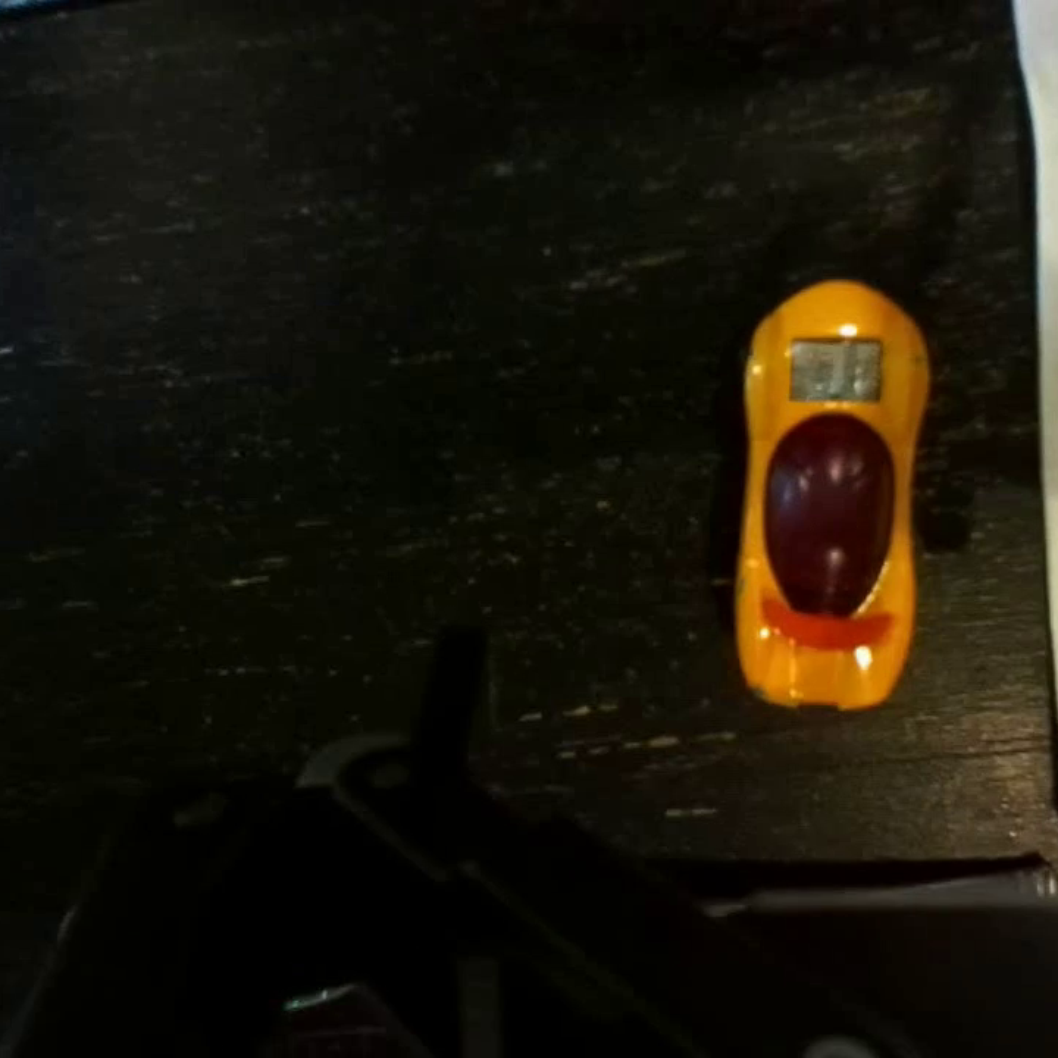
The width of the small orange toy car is 2.8 cm.
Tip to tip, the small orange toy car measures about 7.1 cm.
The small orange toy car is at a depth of 17.9 cm.
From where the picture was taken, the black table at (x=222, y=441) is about 20.9 cm away.
